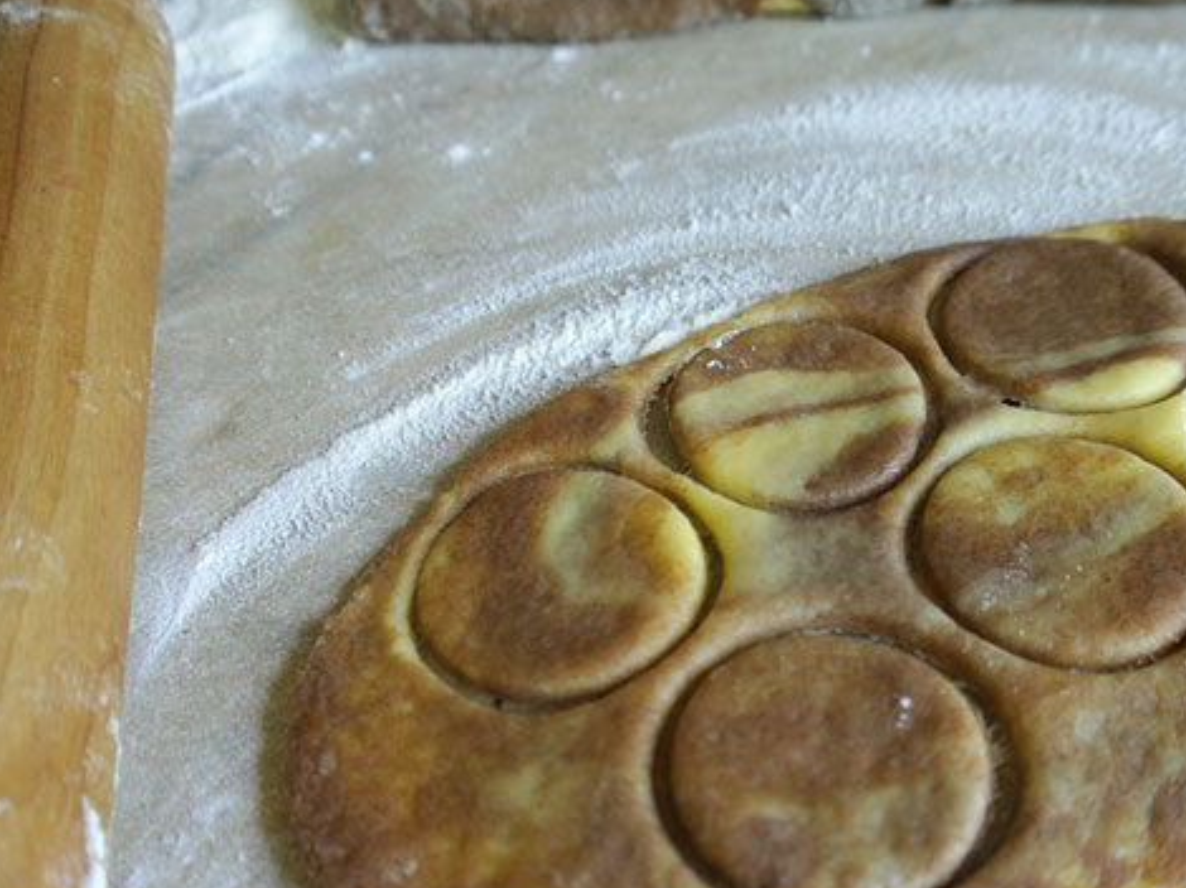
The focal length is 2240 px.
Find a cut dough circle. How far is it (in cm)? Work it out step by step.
Pixel: (828, 775)
Edge pixels: (669, 758), (990, 795)
Span in pixels = √((990 - 669)² + (795 - 758)²) = 323 px
Physical span ≈ 6.9 cm
Distance = focal length · physical span / span in pixels = 2240 · 6.9 / 323 = 47.9 cm
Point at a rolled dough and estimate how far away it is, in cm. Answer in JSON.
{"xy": [904, 624], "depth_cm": 50.7}
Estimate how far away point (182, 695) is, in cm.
52.0
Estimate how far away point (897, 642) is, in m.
0.507
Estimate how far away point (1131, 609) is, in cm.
50.3
